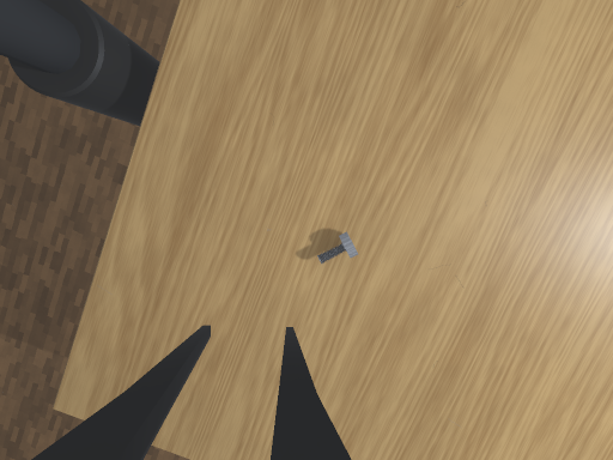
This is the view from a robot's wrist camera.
Looking through the gripper camera, what's the vertical distance between the gripper's aim line and the bolt at (339, 249), in centimetres?
=> 0.4 cm up
Within 4 cm, is the end effector aimed at the spot at (354, 267)?
Options: No | Yes
=> No
sideways and vertical correction to aim the gripper at the spot at (309, 123)?
Options: 3.2 cm to the left, 12.1 cm down | 3.2 cm to the right, 12.1 cm up | 3.2 cm to the left, 12.1 cm up | 3.2 cm to the right, 12.1 cm down
=> 3.2 cm to the right, 12.1 cm up
How far left or right of the fingertips is the bolt at (339, 249)?
Options: 6.0 cm to the right | 6.0 cm to the left
=> 6.0 cm to the right
Tell me which way, left or right, the TCP should go for the spot at (541, 320).
Options: left | right
=> right
